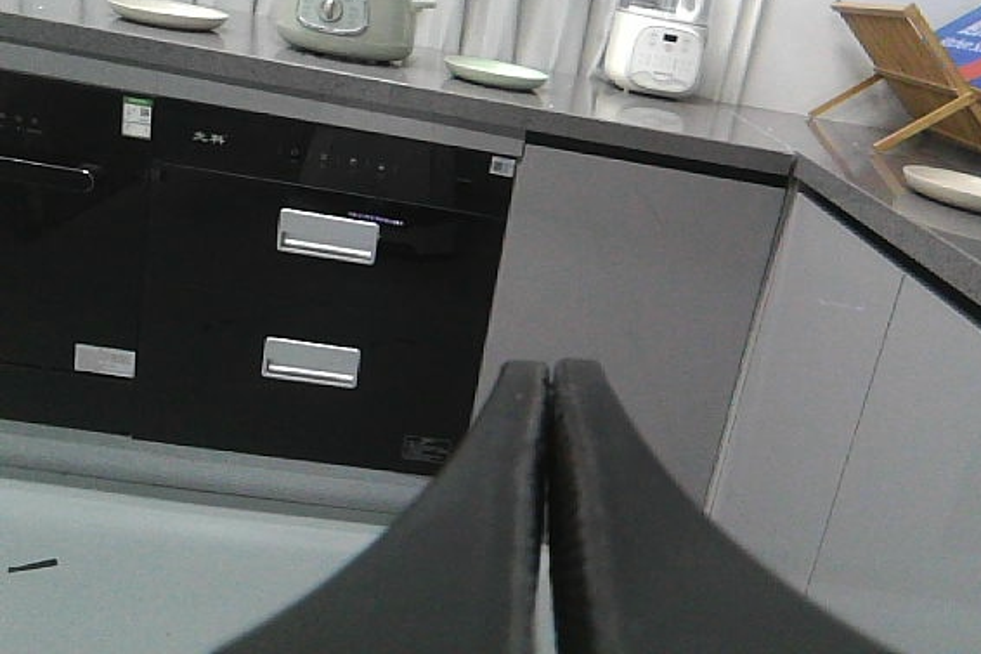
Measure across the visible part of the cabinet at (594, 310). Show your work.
True size ≈ 46.2 cm
Edge pixels: (495, 288), (745, 345)
Size in the image = √((745 - 495)² + (345 - 288)²) = 256 px
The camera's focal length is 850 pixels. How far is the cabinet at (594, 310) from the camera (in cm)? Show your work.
Distance = focal length × true size / size in the image = 850 × 46.2 / 256 = 153.4 cm
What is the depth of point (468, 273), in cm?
149.5
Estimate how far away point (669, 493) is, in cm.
8.3
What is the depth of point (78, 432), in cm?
154.3
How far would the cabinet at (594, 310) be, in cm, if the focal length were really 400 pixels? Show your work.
Distance = focal length × true size / size in the image = 400 × 46.2 / 256 = 72.2 cm
